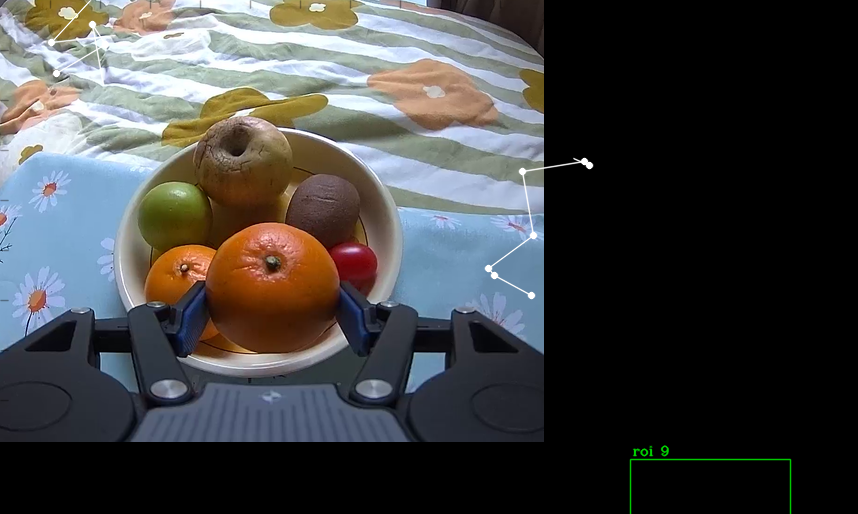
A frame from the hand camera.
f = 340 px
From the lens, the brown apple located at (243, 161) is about 23.1 cm away.
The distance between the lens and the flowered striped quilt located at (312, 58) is 74.7 cm.
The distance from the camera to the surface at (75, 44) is 87.6 cm.
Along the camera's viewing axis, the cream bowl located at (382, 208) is 23.9 cm out.
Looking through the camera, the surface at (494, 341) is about 7.3 cm away.
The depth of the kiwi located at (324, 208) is 23.2 cm.
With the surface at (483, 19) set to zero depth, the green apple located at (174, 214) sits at -75.3 cm.
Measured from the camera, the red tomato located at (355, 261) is 21.5 cm away.
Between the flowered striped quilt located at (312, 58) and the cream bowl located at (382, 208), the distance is 62.8 cm.
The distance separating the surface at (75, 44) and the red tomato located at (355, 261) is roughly 111.1 cm.
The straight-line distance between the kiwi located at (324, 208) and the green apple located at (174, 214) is 10.0 cm.
